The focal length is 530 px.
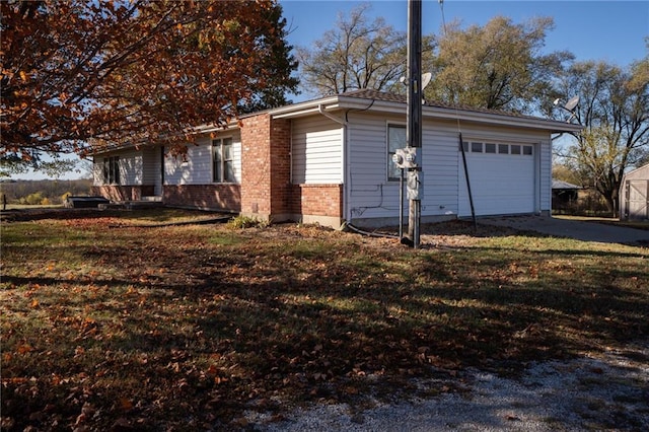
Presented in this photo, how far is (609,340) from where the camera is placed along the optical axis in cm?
549

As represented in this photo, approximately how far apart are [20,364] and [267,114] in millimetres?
10564

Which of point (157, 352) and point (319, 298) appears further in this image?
point (319, 298)

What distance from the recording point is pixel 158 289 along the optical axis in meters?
6.59

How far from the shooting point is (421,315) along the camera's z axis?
5.84 m

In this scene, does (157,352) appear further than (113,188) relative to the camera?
No

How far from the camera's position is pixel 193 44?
8.11 meters

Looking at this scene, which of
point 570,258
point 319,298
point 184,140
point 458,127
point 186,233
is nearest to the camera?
point 319,298

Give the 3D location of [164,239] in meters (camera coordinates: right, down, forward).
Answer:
(-3.32, 0.49, 11.05)

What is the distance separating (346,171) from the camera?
12.5 meters

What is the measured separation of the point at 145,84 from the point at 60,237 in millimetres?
5963

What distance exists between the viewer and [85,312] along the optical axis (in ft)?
18.2

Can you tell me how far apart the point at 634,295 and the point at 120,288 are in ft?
21.6

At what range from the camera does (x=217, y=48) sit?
275 inches

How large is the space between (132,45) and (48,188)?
41.3 metres

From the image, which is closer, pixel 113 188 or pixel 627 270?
pixel 627 270

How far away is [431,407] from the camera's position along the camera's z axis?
147 inches

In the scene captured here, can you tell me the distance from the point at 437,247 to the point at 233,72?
5.29m

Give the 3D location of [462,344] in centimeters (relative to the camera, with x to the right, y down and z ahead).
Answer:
(134, 124, 515)

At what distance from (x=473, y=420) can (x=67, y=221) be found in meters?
15.0

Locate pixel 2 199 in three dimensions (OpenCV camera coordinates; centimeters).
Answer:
(-1710, -89, 2827)

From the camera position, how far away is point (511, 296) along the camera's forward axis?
6676 mm

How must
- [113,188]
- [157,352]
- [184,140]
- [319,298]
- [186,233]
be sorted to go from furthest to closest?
[113,188] > [186,233] > [184,140] > [319,298] > [157,352]
